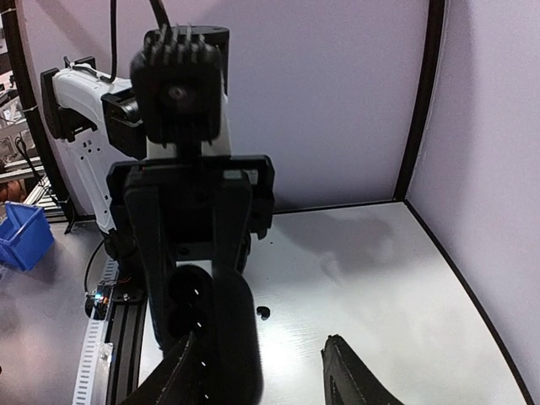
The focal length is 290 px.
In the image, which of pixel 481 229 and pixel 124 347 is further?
pixel 481 229

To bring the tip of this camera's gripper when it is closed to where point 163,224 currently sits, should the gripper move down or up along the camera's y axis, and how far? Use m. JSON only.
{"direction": "up", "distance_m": 0.041}

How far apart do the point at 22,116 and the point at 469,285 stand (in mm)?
1291

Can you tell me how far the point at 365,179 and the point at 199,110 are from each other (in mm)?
788

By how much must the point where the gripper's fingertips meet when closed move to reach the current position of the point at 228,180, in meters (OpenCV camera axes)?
(-0.019, -0.065, 0.064)

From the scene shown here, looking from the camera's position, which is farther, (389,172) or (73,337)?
(389,172)

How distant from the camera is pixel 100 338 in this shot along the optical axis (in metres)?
0.467

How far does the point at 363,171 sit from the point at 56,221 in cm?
96.7

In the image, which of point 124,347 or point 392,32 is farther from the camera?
point 392,32

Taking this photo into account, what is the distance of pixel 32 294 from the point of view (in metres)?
0.530

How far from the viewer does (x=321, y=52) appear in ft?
1.981

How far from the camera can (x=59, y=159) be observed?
0.654 m

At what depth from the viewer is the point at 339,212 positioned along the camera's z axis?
31.08 inches

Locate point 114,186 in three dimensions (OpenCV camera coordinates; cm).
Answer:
(-8.8, -1.0, 15.6)

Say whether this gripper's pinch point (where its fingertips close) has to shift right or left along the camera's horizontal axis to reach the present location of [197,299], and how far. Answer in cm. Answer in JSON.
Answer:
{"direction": "left", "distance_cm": 2.7}

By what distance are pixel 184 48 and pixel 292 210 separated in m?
0.763

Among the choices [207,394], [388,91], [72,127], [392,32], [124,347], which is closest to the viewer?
[207,394]

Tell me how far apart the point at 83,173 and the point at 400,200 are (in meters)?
0.868

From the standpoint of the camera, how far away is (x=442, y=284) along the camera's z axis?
1.842 feet

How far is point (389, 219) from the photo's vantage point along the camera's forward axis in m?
0.758

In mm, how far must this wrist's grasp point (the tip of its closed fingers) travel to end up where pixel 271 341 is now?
441

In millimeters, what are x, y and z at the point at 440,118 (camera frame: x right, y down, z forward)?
(476, -226, 649)

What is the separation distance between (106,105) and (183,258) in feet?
0.630

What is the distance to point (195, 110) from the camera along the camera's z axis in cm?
11.5

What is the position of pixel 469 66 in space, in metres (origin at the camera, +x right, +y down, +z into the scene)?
(0.483, -0.319, 0.501)

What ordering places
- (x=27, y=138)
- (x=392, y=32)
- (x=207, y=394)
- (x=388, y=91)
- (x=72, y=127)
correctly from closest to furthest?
1. (x=207, y=394)
2. (x=72, y=127)
3. (x=392, y=32)
4. (x=388, y=91)
5. (x=27, y=138)

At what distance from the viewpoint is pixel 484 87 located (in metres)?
0.469
